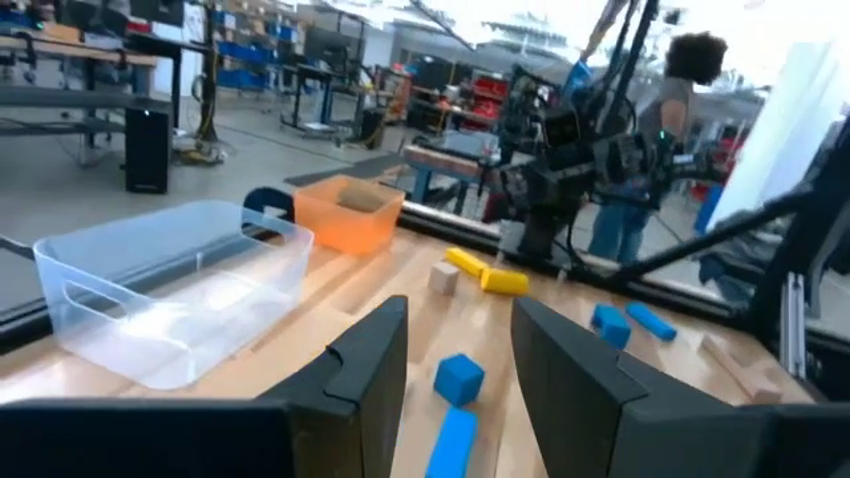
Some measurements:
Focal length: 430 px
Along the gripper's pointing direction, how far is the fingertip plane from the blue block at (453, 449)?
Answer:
13.9 cm.
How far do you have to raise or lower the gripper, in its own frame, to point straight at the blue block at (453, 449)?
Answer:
Down by 18.6 cm.
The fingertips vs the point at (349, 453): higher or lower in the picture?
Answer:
Higher.
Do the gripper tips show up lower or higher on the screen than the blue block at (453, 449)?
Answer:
Higher.
